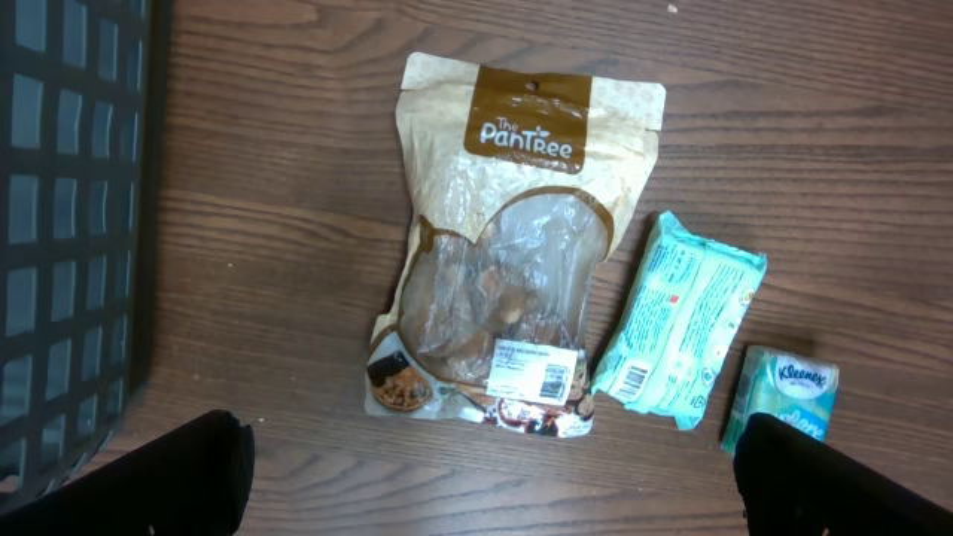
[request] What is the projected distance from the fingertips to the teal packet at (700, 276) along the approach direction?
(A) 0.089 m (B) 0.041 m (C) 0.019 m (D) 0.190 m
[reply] (D)
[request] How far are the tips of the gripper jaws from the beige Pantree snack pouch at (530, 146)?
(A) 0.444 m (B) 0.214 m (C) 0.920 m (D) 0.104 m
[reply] (B)
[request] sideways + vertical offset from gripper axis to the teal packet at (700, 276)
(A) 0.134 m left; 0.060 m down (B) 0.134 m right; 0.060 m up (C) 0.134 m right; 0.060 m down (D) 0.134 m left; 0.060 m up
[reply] (C)
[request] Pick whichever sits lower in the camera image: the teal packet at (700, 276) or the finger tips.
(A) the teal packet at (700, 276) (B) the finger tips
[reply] (B)
